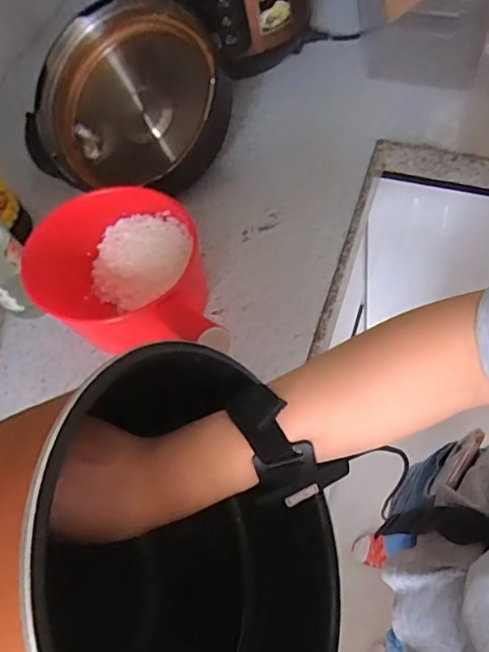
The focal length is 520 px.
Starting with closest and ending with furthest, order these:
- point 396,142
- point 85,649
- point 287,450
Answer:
point 287,450 → point 85,649 → point 396,142

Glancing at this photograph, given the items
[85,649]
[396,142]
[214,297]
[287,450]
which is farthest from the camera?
[396,142]

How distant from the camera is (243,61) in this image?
0.842 meters

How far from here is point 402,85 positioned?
2.631 feet

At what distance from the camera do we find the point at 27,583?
7.36 inches

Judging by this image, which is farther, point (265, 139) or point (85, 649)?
point (265, 139)

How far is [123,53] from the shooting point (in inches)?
31.22

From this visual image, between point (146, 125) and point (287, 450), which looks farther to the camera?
point (146, 125)

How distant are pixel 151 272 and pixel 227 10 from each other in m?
0.384

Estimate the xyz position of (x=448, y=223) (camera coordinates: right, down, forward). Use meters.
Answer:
(0.362, -0.174, 0.877)

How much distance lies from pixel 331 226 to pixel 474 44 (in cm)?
33.0

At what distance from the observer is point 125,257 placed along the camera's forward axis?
674mm

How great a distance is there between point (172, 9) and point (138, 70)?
0.089 meters

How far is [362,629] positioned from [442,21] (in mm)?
1193

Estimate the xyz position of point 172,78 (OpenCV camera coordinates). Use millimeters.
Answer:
(-75, -315, 777)

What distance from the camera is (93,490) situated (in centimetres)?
31.2

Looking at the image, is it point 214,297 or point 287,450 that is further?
point 214,297

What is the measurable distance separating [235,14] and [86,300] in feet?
1.432

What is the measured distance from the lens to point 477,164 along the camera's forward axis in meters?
0.706

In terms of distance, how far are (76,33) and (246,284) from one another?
1.257 feet

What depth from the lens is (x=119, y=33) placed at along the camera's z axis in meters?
0.785

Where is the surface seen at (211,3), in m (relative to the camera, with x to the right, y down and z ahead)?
(-0.024, -0.411, 0.772)

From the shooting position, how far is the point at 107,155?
800 millimetres
